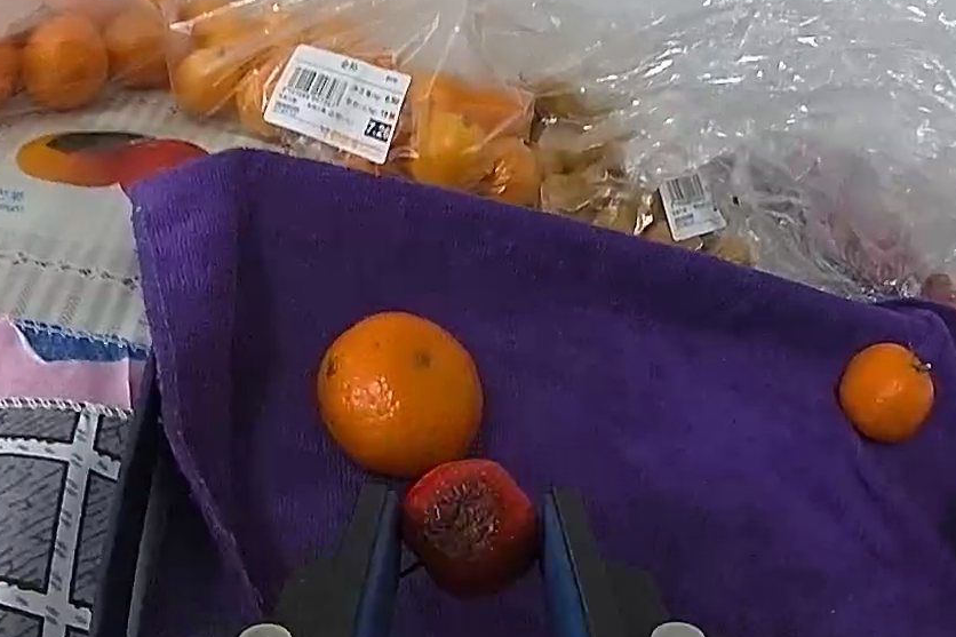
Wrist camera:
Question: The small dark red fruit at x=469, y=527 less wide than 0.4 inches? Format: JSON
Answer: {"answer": false}

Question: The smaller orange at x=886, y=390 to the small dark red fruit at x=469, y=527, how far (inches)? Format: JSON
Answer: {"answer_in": 8.7}

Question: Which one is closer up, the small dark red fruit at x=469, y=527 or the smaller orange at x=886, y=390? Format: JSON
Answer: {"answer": "small dark red fruit"}

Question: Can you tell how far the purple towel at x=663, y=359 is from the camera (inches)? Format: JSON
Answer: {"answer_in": 9.9}

